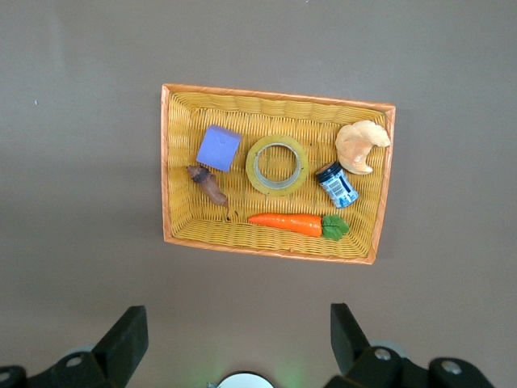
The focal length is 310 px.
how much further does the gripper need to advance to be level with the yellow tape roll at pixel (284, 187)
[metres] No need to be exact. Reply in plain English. Looking down the gripper's axis, the fingertips are behind the yellow tape roll at pixel (284, 187) by 0.41m.
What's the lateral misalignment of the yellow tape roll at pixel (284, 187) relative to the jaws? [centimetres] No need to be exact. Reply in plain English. The off-center distance of the yellow tape roll at pixel (284, 187) from the gripper centerline is 6cm right.
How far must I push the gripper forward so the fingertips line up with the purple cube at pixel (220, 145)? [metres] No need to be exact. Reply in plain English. Along the gripper's pointing direction, the purple cube at pixel (220, 145) lies ahead of the fingertips by 0.38m.
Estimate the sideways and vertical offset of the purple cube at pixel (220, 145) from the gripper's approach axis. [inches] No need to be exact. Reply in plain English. Aligning the claw with the purple cube at pixel (220, 145) in the tool frame takes 2in left and 4in up.
